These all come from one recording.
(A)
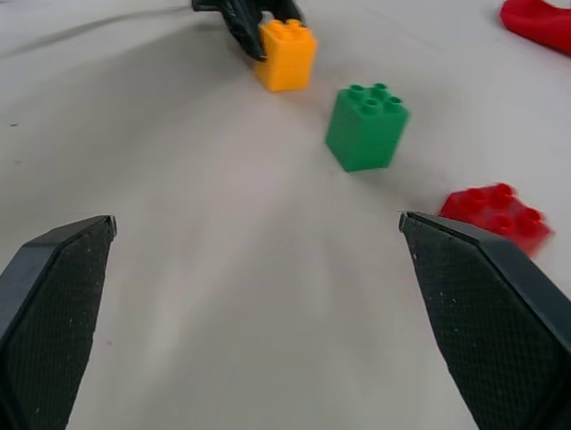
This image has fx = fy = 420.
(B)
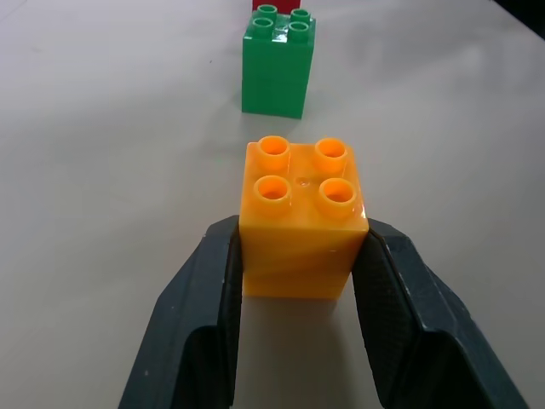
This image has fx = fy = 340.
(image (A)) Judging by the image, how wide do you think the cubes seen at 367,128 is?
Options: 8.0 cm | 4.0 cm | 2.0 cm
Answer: 4.0 cm
